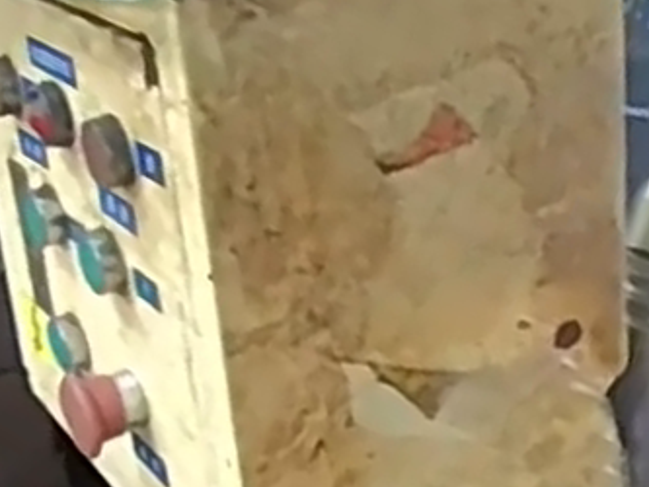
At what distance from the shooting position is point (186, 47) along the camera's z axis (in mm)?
446

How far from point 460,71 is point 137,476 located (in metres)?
0.244

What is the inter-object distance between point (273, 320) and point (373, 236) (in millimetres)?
51

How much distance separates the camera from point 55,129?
570 mm

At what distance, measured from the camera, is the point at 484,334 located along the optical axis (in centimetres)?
55.9

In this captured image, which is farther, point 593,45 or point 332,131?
point 593,45

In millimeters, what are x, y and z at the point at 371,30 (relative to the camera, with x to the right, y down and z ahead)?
(17, -78, 476)

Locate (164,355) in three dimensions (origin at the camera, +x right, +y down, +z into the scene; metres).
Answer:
(-0.067, 0.047, 0.548)

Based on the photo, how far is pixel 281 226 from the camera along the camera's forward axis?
49.0cm

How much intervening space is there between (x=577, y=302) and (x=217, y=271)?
0.602 ft

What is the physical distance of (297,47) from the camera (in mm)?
464

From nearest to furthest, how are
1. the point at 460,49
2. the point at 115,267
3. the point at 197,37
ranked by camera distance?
the point at 197,37 → the point at 460,49 → the point at 115,267

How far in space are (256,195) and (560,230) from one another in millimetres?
150

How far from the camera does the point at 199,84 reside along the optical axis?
0.452 meters

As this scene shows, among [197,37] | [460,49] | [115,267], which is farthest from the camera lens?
[115,267]

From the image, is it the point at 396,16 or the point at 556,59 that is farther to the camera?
the point at 556,59

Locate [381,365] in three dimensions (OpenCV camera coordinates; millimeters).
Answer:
(22, 49, 533)

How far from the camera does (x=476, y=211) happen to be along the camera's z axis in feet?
1.760

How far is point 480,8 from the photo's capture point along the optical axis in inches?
19.69

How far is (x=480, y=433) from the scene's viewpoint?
57.2 centimetres

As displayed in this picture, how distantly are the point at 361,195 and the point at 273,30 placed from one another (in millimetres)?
79

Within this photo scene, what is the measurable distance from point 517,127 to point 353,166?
77mm

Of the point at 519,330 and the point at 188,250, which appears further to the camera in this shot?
the point at 519,330
